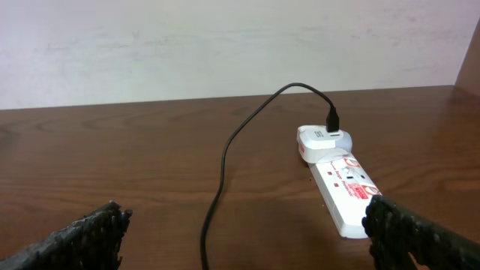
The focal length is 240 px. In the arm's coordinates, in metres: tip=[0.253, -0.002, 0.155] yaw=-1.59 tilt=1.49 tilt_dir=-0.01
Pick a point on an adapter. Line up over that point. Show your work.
Adapter: at (322, 141)
Going straight down, the gripper lands: below the picture
Gap right in the picture ≈ 0.109 m
Gap up in the picture ≈ 0.219 m
Picture right, in the arm's axes = (cos(yaw), sin(yaw)) = (cos(-1.59), sin(-1.59)) = (-0.019, -1.000)
Picture up, in the arm's axes = (-sin(yaw), cos(yaw)) = (1.000, -0.019)
Move = gap right × picture right + gap up × picture up = 0.109 × (-0.019, -1.000) + 0.219 × (1.000, -0.019) = (0.217, -0.113) m
New position = tip + move = (0.253, -0.002) + (0.217, -0.113) = (0.470, -0.115) m
Distance to move = √(0.217² + (-0.113)²) = 0.245 m
Lined up before the move (within 0.02 m)? 0.245 ≥ 0.02, so no
